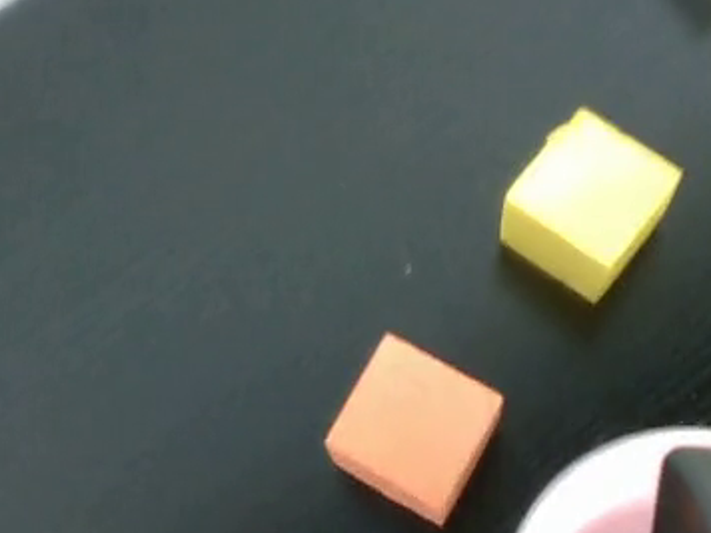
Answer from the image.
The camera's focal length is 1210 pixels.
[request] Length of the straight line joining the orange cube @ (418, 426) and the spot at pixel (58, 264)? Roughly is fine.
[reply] 16 cm.
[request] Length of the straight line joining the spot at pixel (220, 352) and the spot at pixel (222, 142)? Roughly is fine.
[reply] 8 cm.
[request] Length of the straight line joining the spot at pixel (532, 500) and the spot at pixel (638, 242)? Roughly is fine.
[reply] 9 cm.
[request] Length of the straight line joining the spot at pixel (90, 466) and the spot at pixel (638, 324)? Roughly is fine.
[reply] 18 cm.
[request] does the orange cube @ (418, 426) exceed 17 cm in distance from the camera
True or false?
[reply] True.
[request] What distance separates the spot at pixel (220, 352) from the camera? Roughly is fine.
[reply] 41 cm.
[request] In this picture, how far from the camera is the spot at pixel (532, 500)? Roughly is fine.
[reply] 38 cm.
